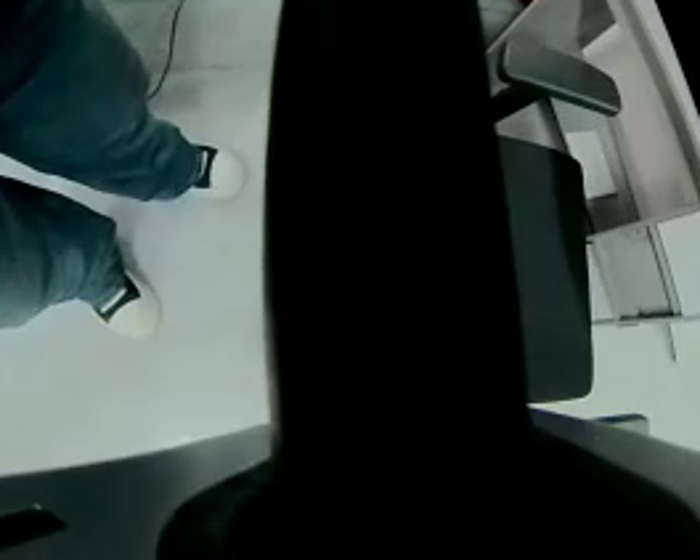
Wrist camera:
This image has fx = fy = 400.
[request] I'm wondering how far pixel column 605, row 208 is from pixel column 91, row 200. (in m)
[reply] 1.362 metres.
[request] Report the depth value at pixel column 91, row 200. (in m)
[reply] 0.957 metres.
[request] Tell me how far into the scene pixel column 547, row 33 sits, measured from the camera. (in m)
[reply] 0.931 metres.
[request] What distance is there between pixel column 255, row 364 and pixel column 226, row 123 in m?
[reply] 0.639 metres.
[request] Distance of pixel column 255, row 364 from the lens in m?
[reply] 1.016 metres.
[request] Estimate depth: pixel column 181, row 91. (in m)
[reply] 1.024 metres.
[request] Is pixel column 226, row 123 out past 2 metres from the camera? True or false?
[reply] False.
